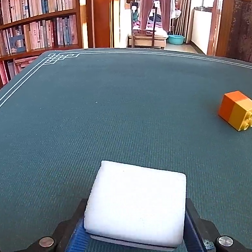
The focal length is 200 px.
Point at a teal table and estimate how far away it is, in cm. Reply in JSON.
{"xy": [104, 118], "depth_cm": 23.3}
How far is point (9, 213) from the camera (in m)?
0.139
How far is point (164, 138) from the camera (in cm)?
20.9
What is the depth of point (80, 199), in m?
0.155
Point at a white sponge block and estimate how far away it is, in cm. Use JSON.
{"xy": [136, 205], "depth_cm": 10.1}
